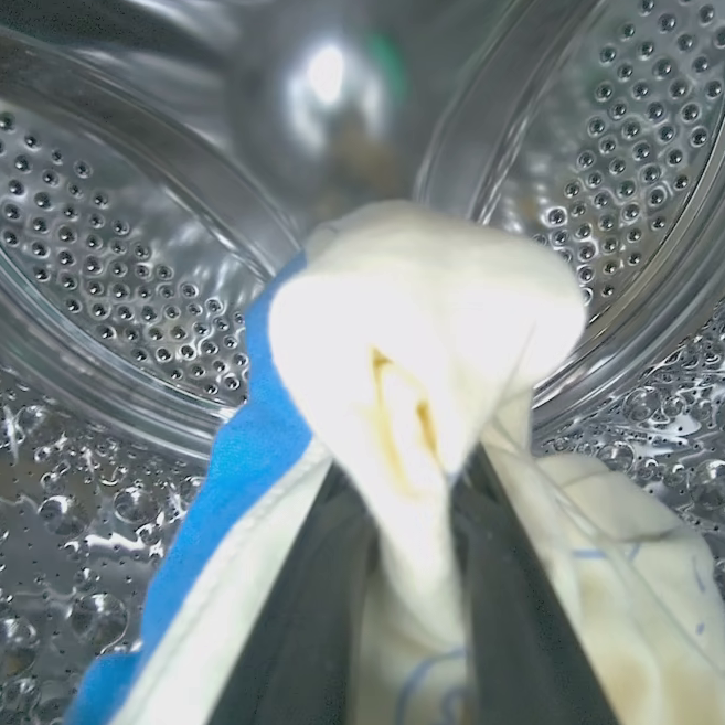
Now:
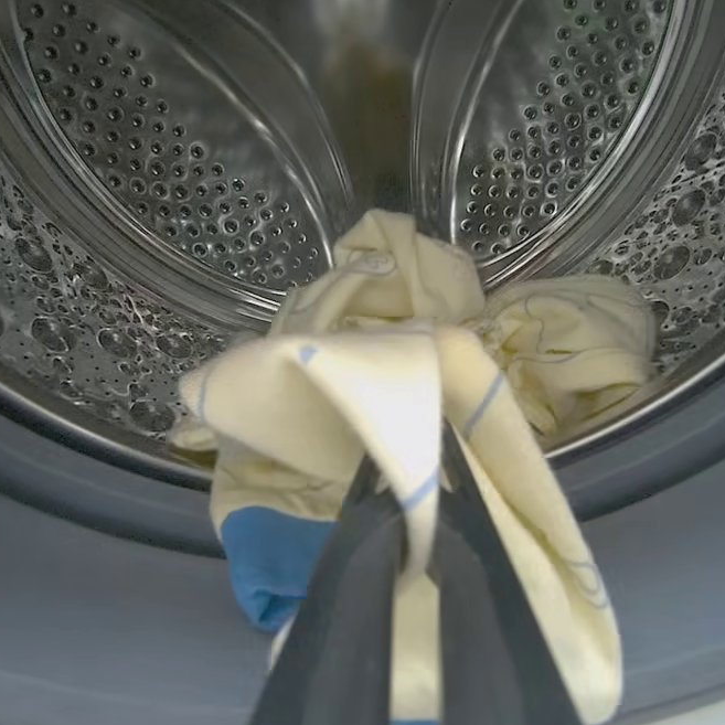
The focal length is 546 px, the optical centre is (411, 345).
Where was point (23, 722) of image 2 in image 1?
out of view
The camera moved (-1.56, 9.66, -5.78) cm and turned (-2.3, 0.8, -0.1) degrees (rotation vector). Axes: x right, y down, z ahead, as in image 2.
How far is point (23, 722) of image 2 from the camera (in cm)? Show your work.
In image 1: out of view, so can't triangulate
Estimated depth ~ 10.8 cm
